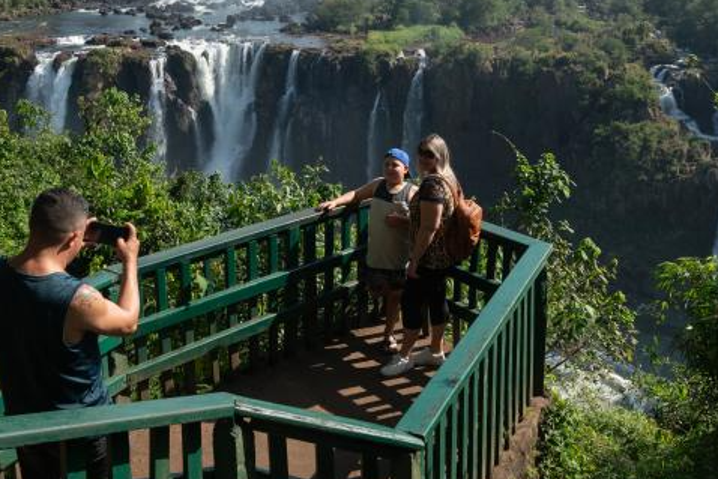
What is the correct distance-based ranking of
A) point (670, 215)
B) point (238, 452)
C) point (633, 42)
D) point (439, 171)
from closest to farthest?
point (238, 452) < point (439, 171) < point (670, 215) < point (633, 42)

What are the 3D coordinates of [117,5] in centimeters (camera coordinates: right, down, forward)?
(-1323, -1291, 5576)

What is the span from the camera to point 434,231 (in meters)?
4.88

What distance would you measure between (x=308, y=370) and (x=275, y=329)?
278mm

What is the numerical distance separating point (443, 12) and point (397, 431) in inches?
2090

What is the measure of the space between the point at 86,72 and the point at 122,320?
3470 centimetres

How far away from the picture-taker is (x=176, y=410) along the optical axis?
2.48 meters

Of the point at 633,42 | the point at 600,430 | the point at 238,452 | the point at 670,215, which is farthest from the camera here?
the point at 633,42

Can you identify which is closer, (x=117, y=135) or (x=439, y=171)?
(x=439, y=171)

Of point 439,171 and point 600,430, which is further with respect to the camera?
point 600,430

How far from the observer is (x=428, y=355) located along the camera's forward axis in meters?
5.28

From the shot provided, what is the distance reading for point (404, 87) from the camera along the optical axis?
4159 cm

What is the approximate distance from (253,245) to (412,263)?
792 millimetres

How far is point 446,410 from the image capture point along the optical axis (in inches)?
136

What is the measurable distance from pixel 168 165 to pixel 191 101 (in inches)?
101

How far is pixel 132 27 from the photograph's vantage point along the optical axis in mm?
47088

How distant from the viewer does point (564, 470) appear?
491cm

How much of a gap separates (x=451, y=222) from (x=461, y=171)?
38754mm

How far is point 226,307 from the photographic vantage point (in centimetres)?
499

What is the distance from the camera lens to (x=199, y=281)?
16.6 ft

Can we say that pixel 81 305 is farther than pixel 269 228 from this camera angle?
No

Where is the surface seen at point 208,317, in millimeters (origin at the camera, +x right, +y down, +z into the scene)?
(-745, 382, 5139)

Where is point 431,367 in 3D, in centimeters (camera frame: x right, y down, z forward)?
(38, 65, 528)
